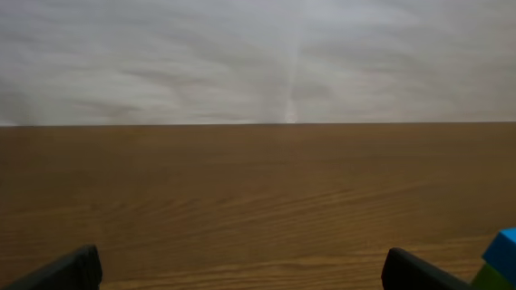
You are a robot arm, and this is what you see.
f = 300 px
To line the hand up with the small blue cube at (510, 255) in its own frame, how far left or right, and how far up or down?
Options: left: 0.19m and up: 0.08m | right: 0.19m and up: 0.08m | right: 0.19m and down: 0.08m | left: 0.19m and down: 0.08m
right: 0.19m and down: 0.08m
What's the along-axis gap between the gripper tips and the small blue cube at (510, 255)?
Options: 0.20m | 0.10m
0.10m
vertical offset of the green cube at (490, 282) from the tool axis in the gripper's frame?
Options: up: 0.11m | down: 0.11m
down: 0.11m
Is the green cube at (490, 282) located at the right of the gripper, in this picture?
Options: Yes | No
Yes
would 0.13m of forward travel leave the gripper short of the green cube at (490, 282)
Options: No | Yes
No
